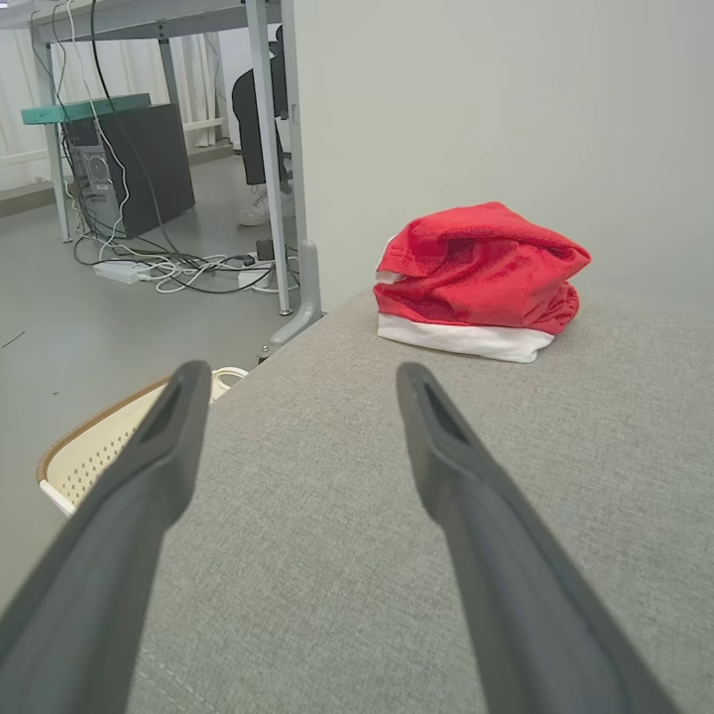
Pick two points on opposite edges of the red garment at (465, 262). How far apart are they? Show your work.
Physical span ≈ 13.9 cm
Endpoints: (384, 255), (575, 273)
Span in the image = √((575 - 384)² + (273 - 255)²) = 192 px
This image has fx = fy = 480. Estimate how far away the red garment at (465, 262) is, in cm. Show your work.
Depth = focal length · physical span / span in the image = 480 · 13.9 / 192 = 34.8 cm
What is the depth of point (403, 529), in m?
0.25
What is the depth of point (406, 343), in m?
0.41
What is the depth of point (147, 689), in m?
0.20
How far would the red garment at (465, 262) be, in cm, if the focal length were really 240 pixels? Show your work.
Depth = focal length · physical span / span in the image = 240 · 13.9 / 192 = 17.4 cm
